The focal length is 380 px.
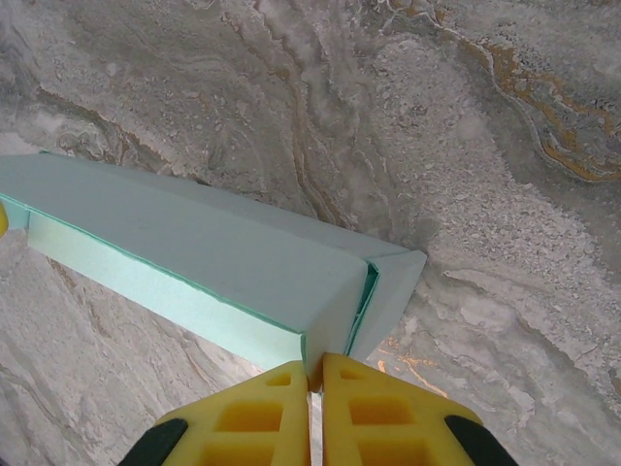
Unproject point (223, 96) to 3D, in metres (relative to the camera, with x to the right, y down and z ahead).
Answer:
(-0.058, -0.090, 0.247)

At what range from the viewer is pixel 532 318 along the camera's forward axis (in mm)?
179

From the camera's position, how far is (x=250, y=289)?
0.301ft

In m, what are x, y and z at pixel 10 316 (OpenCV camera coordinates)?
(-0.275, 0.075, 0.342)

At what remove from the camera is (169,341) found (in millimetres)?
268

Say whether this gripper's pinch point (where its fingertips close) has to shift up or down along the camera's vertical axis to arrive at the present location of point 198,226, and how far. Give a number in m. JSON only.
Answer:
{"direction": "up", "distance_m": 0.038}

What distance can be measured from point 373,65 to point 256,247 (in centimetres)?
14.5

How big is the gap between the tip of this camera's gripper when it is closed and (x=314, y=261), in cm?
3.1

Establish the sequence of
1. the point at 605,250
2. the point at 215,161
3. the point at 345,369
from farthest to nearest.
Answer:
the point at 215,161
the point at 605,250
the point at 345,369

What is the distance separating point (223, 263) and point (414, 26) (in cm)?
17.1

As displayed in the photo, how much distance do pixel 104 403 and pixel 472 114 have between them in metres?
0.328

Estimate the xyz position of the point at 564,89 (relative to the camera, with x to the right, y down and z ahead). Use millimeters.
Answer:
(116, -66, 173)

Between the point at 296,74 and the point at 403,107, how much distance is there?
0.226 feet

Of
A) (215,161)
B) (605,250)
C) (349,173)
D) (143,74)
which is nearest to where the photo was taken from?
(605,250)

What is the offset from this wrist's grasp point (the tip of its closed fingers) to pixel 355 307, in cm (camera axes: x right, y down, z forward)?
(1.2, -1.4, 1.5)

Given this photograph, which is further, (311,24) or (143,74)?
(143,74)

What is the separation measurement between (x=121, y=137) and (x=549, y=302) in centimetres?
29.6

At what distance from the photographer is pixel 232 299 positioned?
0.294ft

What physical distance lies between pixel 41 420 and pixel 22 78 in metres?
0.300

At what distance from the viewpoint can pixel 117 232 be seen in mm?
113

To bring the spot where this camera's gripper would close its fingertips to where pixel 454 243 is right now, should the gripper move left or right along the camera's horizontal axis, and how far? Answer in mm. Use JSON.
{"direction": "right", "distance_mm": 71}

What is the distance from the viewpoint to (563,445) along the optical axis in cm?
17.4

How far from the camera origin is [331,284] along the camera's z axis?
9.8cm

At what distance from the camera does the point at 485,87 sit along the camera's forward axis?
0.609ft

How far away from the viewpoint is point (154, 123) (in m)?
0.271

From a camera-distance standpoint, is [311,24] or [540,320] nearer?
[540,320]

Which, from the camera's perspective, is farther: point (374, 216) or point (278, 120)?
point (278, 120)
